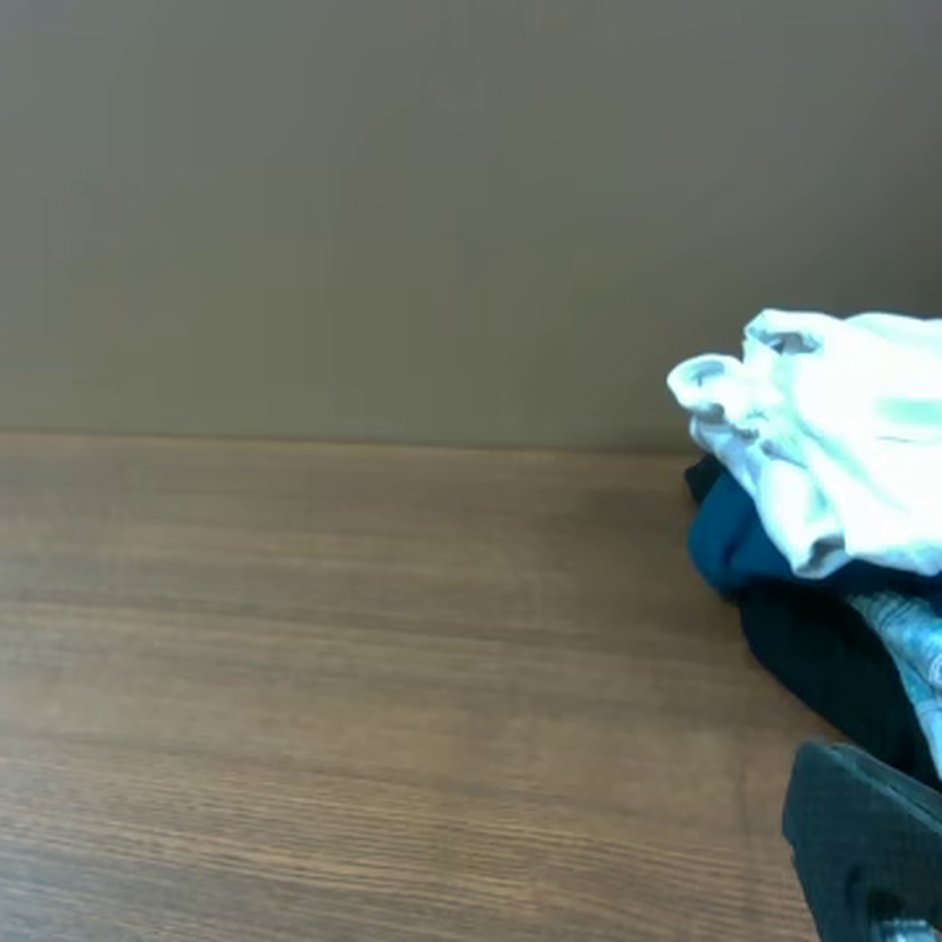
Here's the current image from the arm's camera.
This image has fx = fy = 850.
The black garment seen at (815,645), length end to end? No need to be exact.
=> I'd say 108mm.
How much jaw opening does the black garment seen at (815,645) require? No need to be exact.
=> I'd put it at 41mm.
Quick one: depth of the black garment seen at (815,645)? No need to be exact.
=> Depth: 369mm.
